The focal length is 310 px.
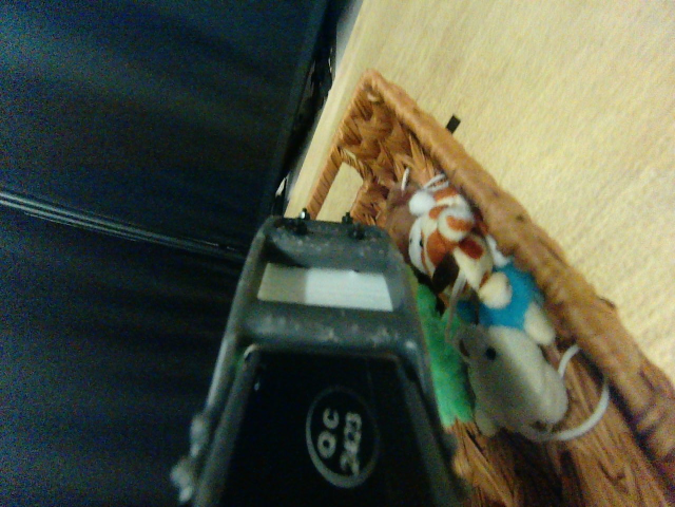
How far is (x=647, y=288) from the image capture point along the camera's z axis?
0.359ft
